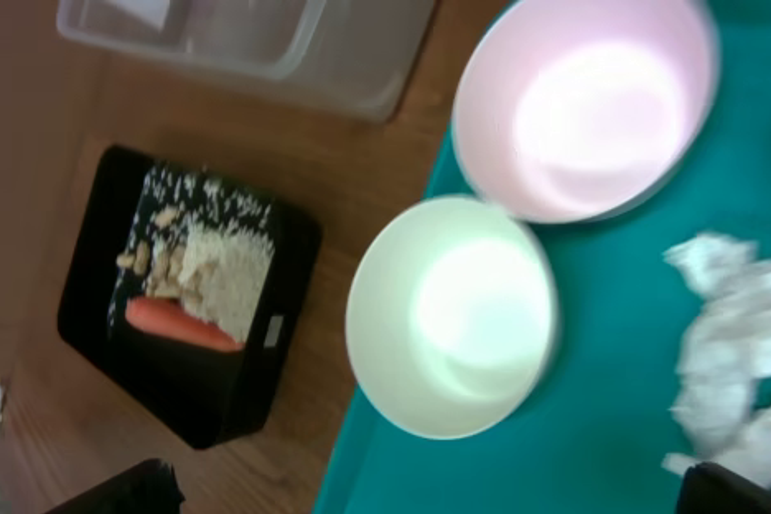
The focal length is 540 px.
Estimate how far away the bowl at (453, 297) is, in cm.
28.8
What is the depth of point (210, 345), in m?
0.410
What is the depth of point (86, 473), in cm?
52.1
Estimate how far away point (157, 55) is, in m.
0.344
